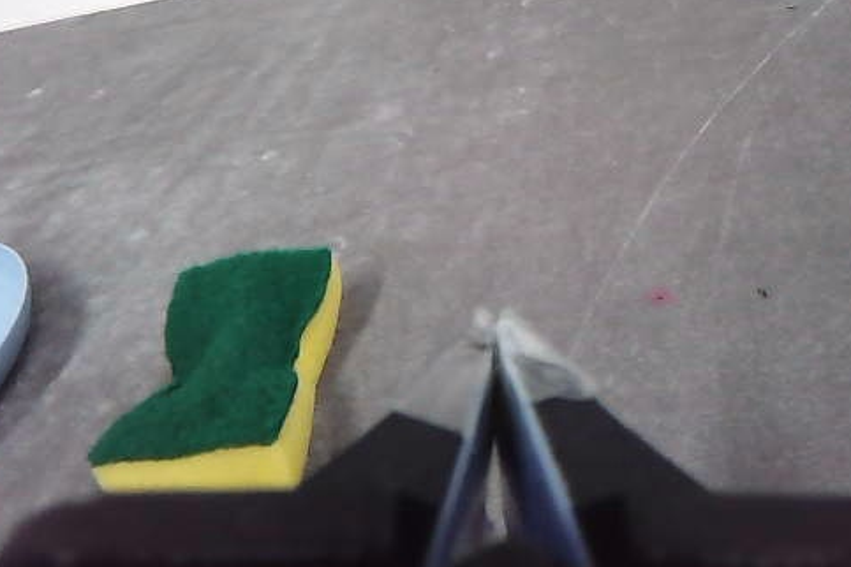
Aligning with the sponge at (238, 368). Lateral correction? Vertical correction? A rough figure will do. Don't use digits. Left: ninety millimetres, down: eighty-eight millimetres.
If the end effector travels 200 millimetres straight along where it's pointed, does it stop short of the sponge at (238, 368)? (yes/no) No.
